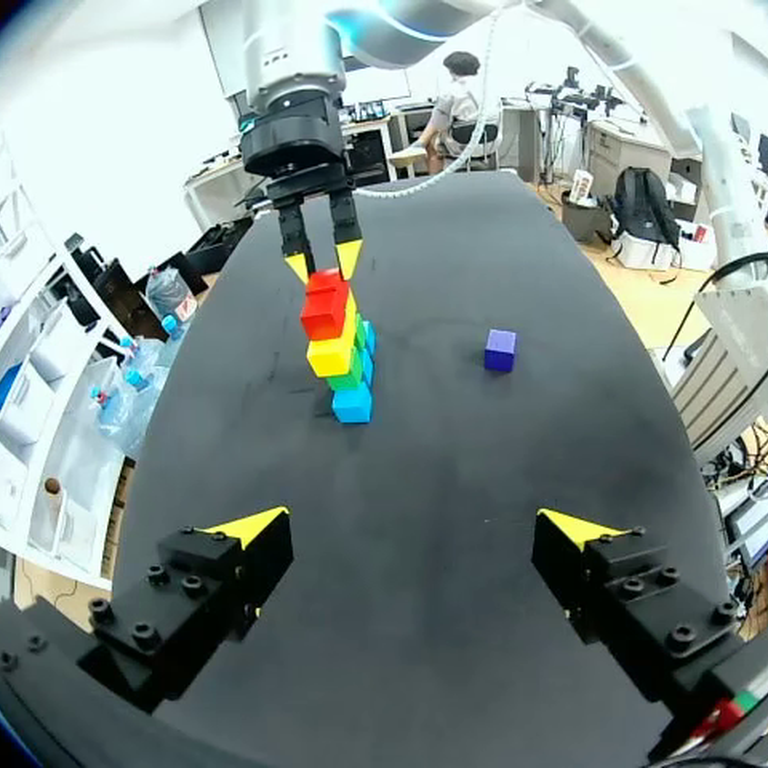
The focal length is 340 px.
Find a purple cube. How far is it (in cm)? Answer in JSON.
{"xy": [500, 352], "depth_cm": 33.1}
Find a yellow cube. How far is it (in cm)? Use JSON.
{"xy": [328, 356], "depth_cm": 28.2}
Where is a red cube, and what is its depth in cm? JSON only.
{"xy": [322, 316], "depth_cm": 26.6}
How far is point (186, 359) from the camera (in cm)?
45.3
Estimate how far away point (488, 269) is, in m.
0.460
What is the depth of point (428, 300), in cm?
43.7
